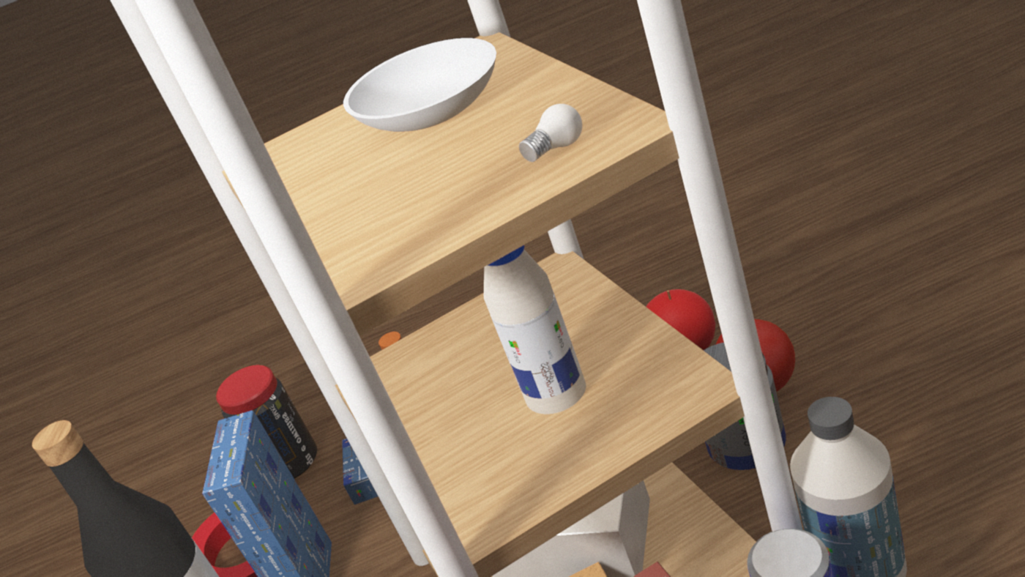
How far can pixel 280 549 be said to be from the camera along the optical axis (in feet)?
3.022

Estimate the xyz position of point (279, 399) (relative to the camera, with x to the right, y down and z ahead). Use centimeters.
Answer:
(-23.8, 11.3, 110.2)

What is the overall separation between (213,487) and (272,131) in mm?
1178

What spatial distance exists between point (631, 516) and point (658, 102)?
0.850 metres

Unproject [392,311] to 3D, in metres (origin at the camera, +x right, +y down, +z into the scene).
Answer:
(-0.063, 0.012, 0.570)

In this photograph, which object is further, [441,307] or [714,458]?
[441,307]

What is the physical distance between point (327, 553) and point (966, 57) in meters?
1.026

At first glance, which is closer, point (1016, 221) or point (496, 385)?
point (496, 385)

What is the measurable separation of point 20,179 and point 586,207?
1.874 metres

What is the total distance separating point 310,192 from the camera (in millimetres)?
685

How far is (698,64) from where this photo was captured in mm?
1643

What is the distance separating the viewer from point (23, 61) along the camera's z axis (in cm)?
290.7

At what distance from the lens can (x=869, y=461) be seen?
755mm

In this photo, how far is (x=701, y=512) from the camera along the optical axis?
91.4 centimetres

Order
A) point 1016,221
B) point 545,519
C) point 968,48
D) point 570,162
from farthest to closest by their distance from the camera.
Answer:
point 968,48 > point 1016,221 > point 545,519 > point 570,162

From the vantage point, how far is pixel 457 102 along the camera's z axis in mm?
678

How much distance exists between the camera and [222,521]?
0.898 metres
